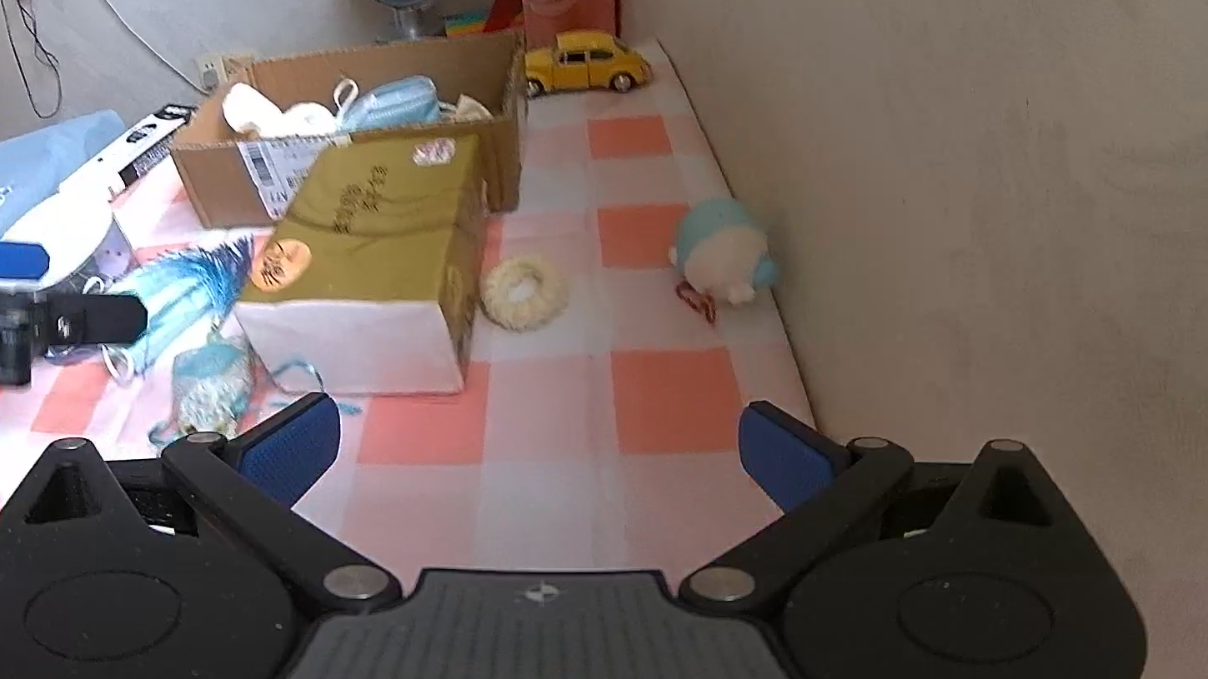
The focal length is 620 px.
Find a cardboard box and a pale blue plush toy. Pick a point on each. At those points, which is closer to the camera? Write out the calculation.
Cardboard box: at (361, 287), depth: about 24.2 cm
Pale blue plush toy: at (722, 261), depth: about 28.0 cm
Compare the depths: 24.2 < 28.0
Closer to the camera: cardboard box
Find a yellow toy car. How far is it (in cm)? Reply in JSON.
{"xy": [588, 57], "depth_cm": 48.1}
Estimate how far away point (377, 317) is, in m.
0.239
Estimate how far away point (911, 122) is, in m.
0.165
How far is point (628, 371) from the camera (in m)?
0.273
